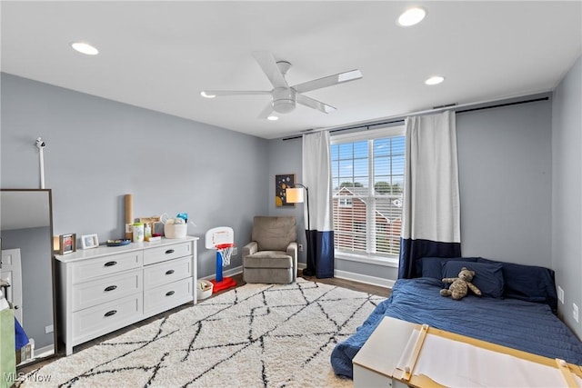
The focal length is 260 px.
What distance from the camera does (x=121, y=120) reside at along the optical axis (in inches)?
120

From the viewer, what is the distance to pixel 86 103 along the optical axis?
2756 mm

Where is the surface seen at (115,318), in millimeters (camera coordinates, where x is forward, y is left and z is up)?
(2561, 1732, -1226)

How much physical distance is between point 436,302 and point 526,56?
222 cm

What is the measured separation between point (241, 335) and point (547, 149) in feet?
12.1

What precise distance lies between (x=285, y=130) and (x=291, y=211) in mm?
1468

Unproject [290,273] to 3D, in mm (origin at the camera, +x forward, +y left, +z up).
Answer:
(3859, 7, -1174)

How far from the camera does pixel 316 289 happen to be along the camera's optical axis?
146 inches

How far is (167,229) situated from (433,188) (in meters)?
3.44

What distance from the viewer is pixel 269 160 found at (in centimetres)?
516

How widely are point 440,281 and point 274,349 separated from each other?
201cm

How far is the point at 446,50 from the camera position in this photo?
6.31ft

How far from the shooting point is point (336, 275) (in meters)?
4.31

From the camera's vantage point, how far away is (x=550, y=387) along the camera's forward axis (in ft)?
3.36

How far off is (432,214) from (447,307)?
50.4 inches

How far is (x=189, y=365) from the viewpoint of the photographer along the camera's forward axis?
6.84ft

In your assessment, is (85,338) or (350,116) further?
(350,116)

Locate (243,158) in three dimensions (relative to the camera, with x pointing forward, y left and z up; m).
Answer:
(4.65, 0.85, 0.63)

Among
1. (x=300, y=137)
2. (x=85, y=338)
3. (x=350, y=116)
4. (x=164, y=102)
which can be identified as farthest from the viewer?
(x=300, y=137)

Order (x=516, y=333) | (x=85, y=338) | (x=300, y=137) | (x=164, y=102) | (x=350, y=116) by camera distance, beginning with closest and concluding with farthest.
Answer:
(x=516, y=333) → (x=85, y=338) → (x=164, y=102) → (x=350, y=116) → (x=300, y=137)

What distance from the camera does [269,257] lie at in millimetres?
3865

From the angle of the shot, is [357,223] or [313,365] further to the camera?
[357,223]

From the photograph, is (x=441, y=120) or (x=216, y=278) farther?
(x=216, y=278)
